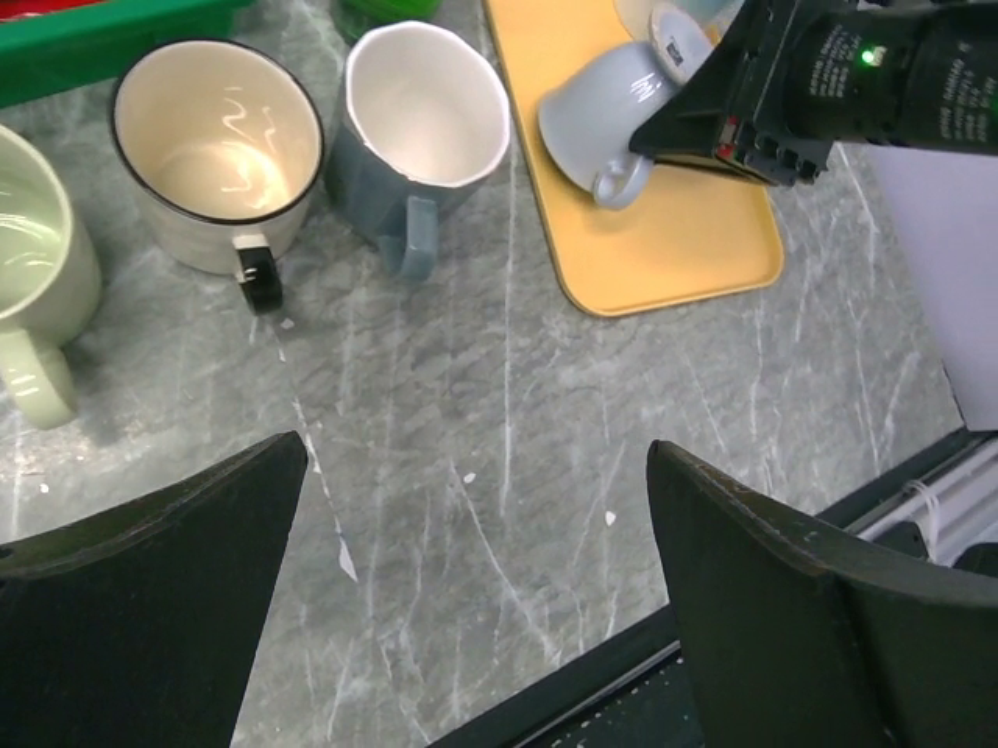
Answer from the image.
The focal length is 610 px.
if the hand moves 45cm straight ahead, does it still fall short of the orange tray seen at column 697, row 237 no
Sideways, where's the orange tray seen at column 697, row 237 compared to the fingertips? right by 16.3cm
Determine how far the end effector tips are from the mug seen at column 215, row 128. 27.8cm
